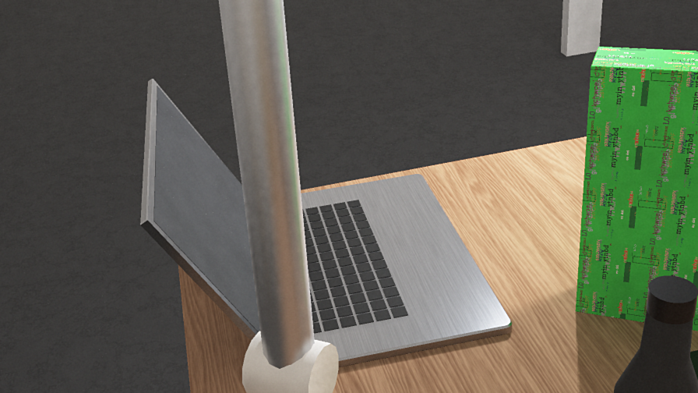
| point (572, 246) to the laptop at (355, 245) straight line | 26.3 cm. |
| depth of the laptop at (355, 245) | 100.9 cm. |
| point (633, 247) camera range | 81.8 cm. |
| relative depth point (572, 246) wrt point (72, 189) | -160.7 cm. |
